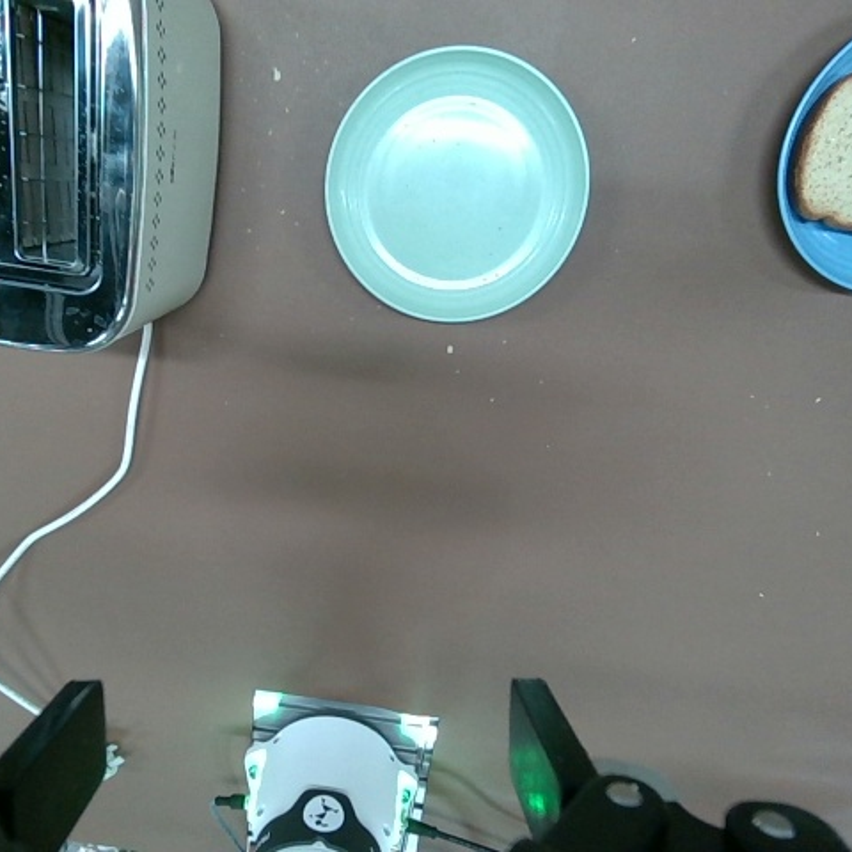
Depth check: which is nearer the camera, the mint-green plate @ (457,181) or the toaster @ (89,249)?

The toaster

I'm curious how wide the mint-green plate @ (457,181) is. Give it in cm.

19.8 cm

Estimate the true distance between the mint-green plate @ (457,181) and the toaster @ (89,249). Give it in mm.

284 mm

